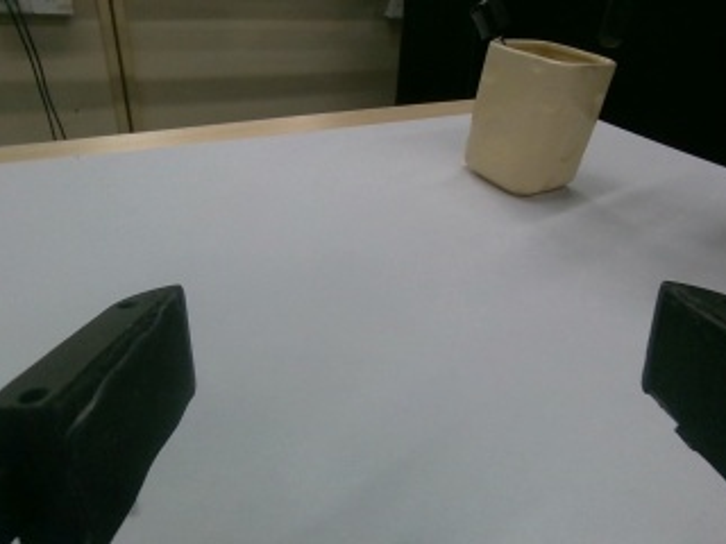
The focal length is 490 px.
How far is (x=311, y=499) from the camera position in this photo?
178mm

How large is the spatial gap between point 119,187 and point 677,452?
371 mm

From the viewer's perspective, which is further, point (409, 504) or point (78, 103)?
point (78, 103)

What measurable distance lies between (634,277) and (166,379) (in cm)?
32.9

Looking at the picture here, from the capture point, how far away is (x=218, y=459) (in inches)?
7.39

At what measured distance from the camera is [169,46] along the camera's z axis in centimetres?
138.6

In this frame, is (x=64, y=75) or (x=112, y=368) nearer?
(x=112, y=368)

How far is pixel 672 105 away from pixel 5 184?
0.957 m

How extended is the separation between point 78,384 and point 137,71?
154.9cm

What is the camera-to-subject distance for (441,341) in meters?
0.256

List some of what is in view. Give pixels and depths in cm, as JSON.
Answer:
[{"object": "cream-coloured holder", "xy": [536, 112], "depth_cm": 36.9}]

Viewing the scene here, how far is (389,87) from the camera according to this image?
1.927 meters

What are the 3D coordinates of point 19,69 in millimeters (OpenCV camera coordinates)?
(-827, -489, 1189)

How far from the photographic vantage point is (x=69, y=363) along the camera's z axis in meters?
0.065

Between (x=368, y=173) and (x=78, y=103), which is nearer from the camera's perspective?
(x=368, y=173)

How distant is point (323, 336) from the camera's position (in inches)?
9.84

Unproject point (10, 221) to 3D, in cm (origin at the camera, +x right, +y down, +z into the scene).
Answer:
(-21.6, -3.1, 30.3)

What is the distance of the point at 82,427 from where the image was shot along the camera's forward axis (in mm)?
61
